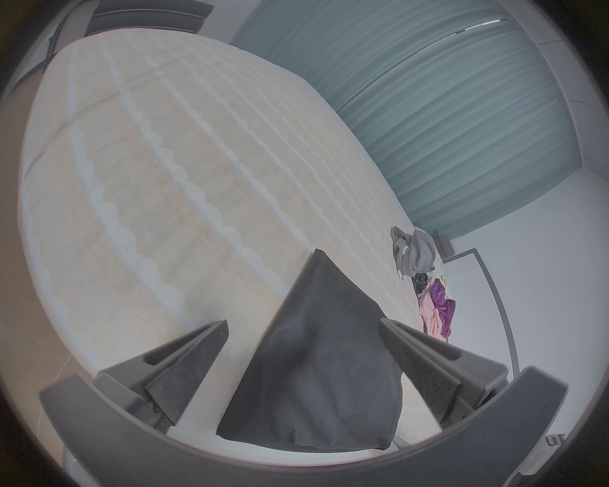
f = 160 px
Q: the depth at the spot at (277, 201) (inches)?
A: 8 in
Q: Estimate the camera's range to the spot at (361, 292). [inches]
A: 10 in
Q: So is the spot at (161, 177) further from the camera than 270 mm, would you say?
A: No
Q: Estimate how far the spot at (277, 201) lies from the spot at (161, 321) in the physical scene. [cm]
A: 18 cm
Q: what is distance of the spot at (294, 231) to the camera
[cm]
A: 22 cm
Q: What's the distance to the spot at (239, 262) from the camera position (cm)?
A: 15 cm
